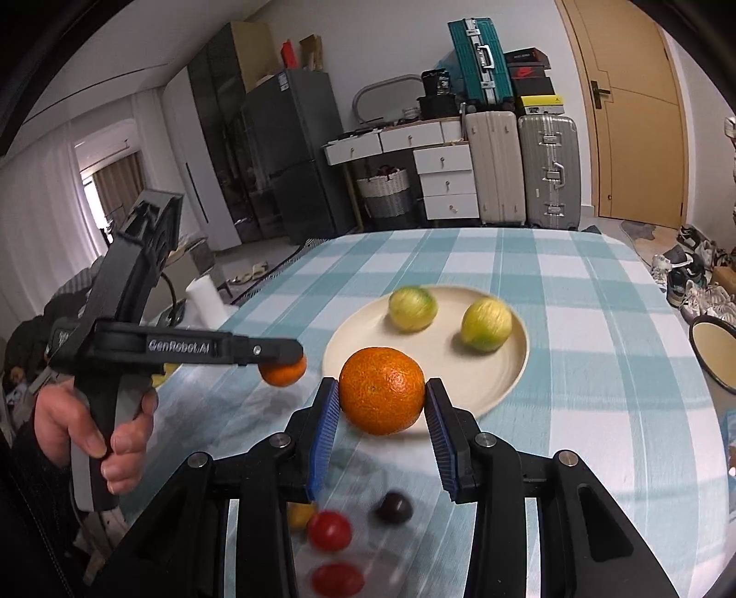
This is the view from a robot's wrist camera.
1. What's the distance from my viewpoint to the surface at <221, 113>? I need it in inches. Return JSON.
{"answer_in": 76.9}
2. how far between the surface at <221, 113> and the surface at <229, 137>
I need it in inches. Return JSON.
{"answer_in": 12.1}
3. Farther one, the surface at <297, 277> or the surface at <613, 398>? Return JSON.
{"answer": "surface at <297, 277>"}
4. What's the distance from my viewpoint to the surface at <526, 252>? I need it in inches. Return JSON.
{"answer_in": 16.7}
